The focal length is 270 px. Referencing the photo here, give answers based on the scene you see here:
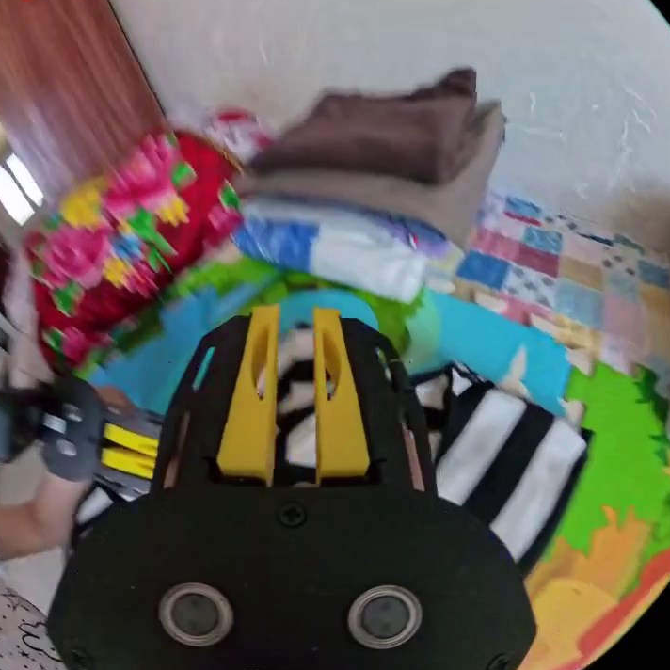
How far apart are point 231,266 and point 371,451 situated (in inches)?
22.66

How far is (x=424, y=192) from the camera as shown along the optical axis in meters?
0.289

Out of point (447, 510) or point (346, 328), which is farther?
point (346, 328)

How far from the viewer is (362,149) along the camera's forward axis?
0.300 m

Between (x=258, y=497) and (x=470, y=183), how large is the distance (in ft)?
1.217

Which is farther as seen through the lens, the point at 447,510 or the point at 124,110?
the point at 124,110

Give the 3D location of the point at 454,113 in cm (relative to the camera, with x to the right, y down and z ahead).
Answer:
(19.1, -31.1, 28.4)

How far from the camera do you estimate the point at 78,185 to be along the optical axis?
688 millimetres

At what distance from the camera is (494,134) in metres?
0.301

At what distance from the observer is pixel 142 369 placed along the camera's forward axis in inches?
16.24

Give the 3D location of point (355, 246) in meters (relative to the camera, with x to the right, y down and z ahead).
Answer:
(0.032, -0.130, 0.376)

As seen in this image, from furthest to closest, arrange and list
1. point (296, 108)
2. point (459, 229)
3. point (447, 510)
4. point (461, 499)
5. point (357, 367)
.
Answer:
point (296, 108) → point (459, 229) → point (461, 499) → point (357, 367) → point (447, 510)

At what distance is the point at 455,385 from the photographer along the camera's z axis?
0.875 feet

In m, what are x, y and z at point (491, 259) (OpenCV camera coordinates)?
(0.272, -0.122, 0.405)

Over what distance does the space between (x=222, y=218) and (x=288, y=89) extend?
427 mm

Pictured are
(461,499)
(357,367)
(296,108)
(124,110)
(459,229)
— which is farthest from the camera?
(124,110)

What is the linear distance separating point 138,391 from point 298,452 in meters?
0.327

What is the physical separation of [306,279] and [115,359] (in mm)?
451

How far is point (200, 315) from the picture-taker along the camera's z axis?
18.55 inches

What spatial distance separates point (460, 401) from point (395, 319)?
15.0 cm

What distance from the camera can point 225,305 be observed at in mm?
475

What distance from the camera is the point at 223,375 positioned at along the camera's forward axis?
3.09 inches

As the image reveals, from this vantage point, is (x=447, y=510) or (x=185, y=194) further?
(x=185, y=194)
